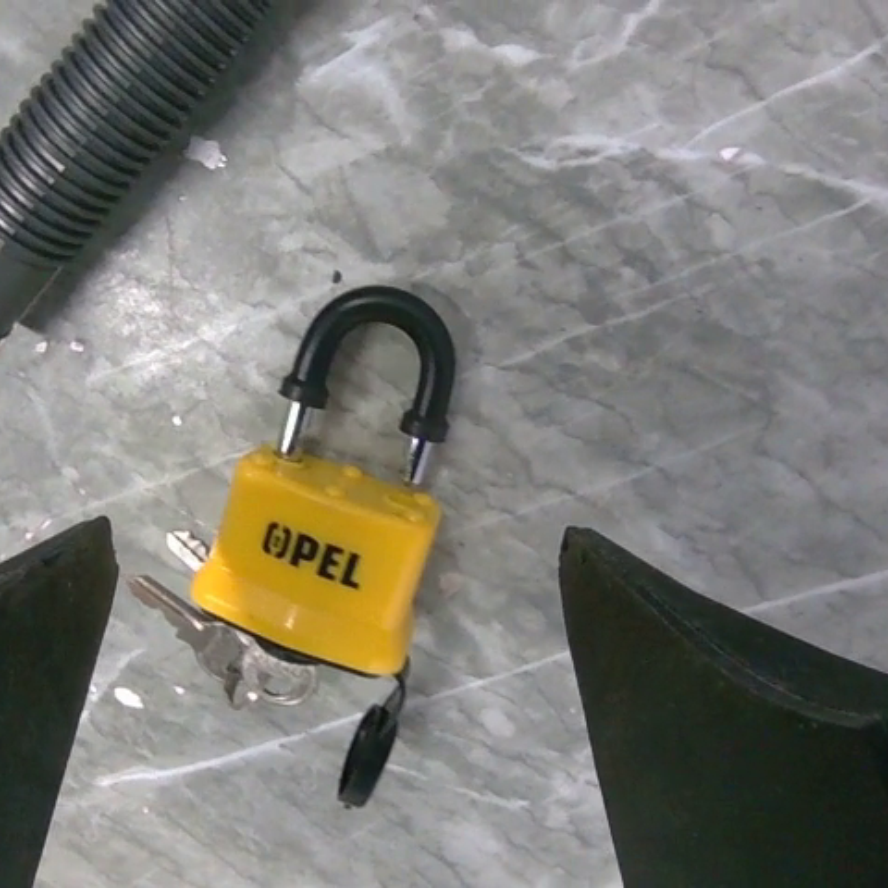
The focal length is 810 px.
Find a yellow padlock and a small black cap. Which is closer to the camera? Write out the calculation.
Yellow padlock: at (324, 561), depth ≈ 16.5 cm
Small black cap: at (367, 755), depth ≈ 19.5 cm
Comparison: 16.5 < 19.5
Closer: yellow padlock
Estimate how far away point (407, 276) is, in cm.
17.2
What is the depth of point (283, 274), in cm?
17.5
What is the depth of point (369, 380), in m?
0.18
